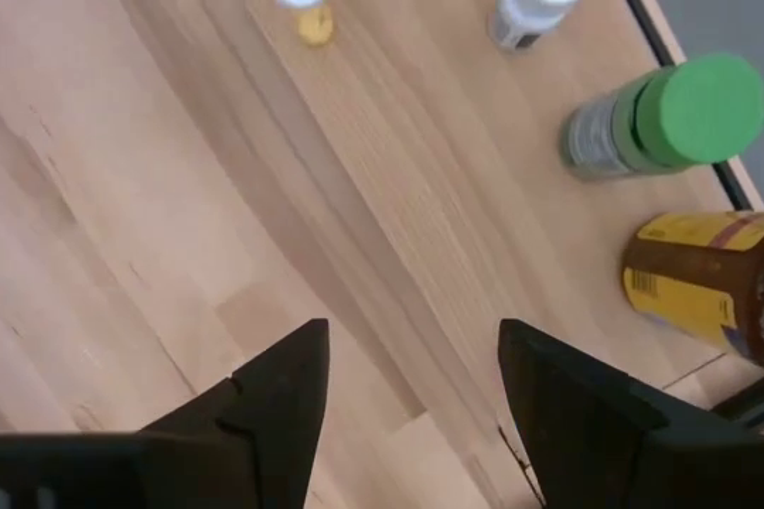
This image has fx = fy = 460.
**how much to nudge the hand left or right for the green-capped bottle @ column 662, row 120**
right by 4.3 in

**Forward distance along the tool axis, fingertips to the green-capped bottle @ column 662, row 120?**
roughly 4.0 in

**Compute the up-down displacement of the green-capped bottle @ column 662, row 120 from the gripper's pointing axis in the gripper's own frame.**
up by 1.7 in

